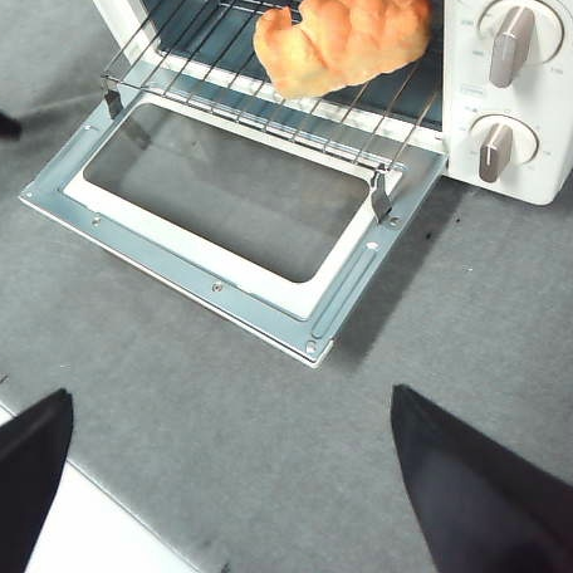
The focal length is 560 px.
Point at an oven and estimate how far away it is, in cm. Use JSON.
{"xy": [523, 83], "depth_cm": 28.0}
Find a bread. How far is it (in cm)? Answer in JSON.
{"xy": [346, 34], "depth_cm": 33.6}
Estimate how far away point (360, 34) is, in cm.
33.3
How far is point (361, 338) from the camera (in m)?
0.370
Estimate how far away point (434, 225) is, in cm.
39.4
